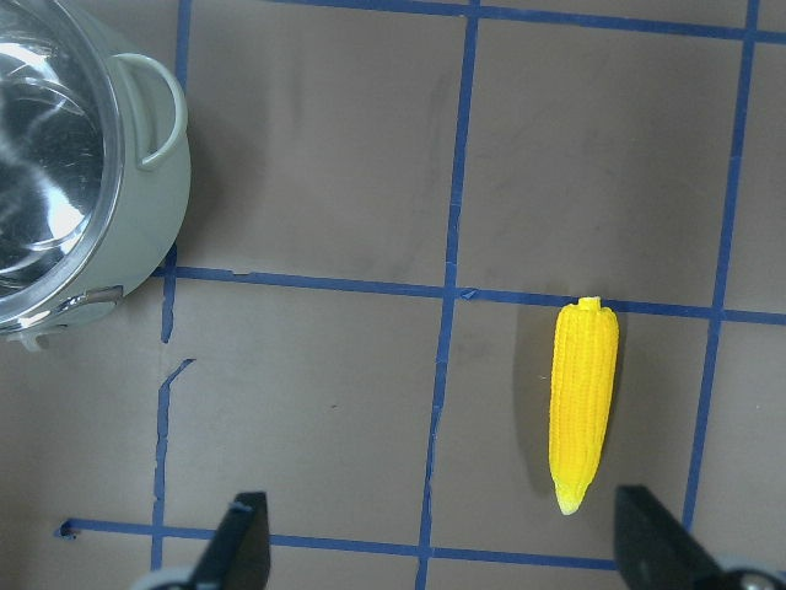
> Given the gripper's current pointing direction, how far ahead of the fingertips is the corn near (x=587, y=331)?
about 29.5 cm
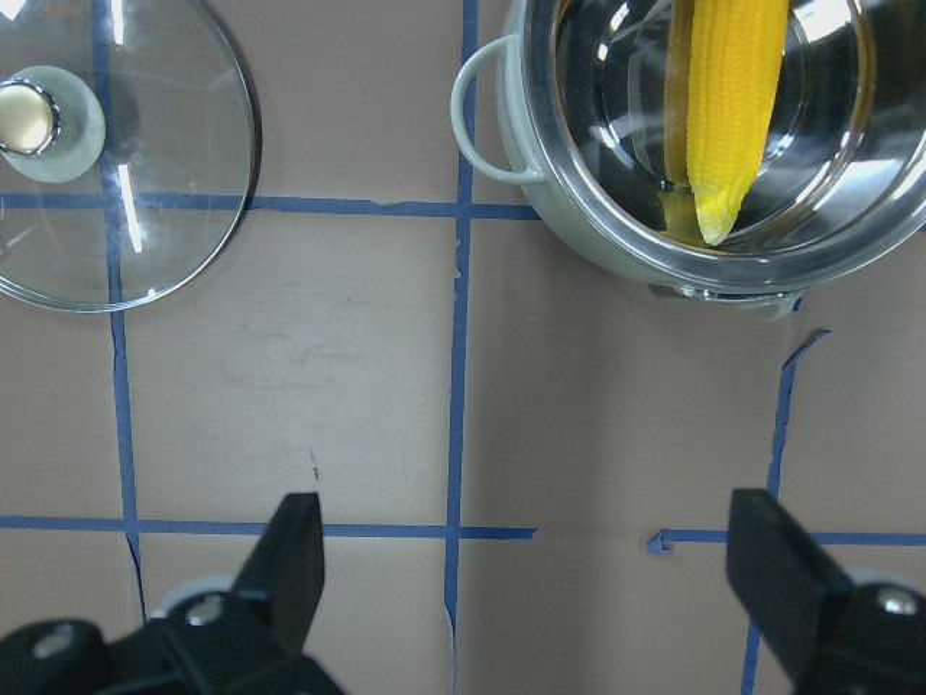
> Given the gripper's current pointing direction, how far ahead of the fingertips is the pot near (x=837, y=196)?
about 24.9 cm
